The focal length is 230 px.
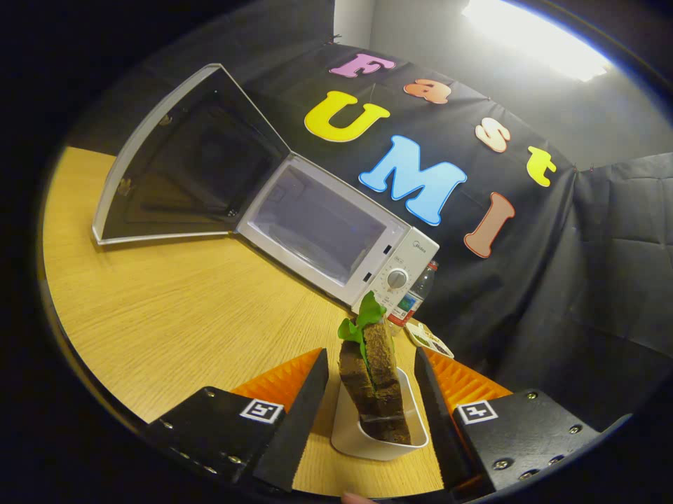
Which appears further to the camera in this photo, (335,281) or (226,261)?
(335,281)

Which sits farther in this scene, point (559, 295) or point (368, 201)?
point (559, 295)

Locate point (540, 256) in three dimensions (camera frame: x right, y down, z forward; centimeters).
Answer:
(85.7, 1.2, 69.1)

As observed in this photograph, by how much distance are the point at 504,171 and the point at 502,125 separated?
345mm

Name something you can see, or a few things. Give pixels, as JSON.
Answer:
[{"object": "sandwich", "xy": [373, 381]}]

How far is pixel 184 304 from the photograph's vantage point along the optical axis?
0.19 meters

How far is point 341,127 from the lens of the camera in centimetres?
79.3

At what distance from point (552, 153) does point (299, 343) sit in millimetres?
1494

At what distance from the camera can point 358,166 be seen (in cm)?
78.8

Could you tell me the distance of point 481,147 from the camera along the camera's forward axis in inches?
29.53

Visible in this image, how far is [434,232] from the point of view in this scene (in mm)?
770

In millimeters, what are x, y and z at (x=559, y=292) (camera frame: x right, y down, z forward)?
(884, 181, 580)

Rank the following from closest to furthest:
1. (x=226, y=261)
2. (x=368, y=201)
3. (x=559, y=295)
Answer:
1. (x=226, y=261)
2. (x=368, y=201)
3. (x=559, y=295)

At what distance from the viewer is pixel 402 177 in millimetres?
771

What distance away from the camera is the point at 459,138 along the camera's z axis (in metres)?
0.76

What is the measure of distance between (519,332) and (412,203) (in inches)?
28.31

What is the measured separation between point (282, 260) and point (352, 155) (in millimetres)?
558

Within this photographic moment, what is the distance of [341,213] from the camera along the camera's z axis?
1.576ft
